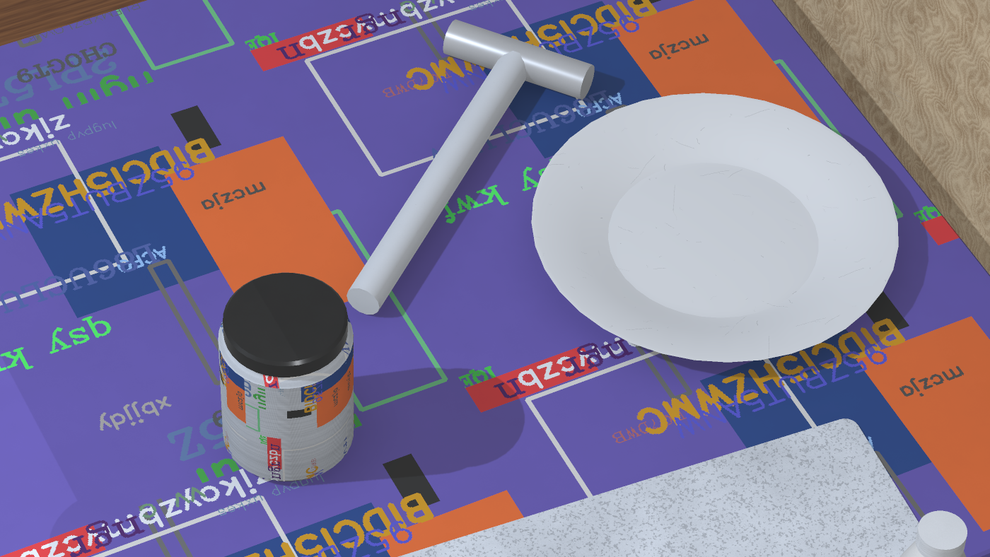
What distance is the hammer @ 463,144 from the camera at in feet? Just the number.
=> 8.0
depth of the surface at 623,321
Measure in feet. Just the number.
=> 7.7
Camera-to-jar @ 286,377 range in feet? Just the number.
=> 7.2
